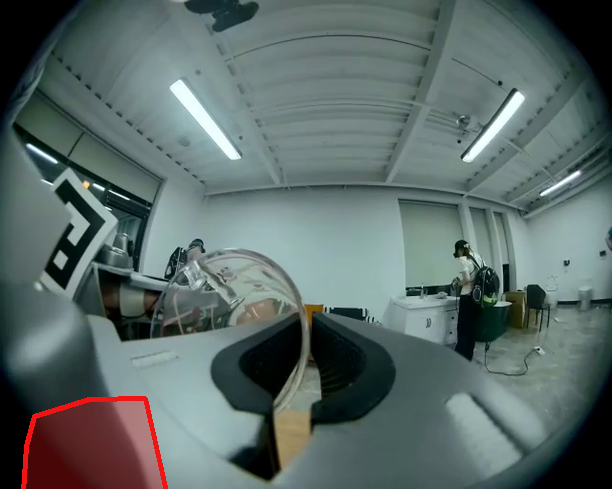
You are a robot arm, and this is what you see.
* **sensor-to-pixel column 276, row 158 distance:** 210 centimeters.
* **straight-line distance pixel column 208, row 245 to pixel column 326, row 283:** 245 centimeters.
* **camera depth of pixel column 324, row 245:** 229 centimeters.
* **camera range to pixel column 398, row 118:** 121 centimeters.
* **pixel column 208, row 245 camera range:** 263 centimeters.
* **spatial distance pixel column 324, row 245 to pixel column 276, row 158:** 159 centimeters.
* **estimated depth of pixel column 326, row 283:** 214 centimeters.
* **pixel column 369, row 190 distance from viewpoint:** 240 centimeters.
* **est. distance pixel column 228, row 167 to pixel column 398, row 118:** 274 centimeters.
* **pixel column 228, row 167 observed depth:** 229 centimeters.
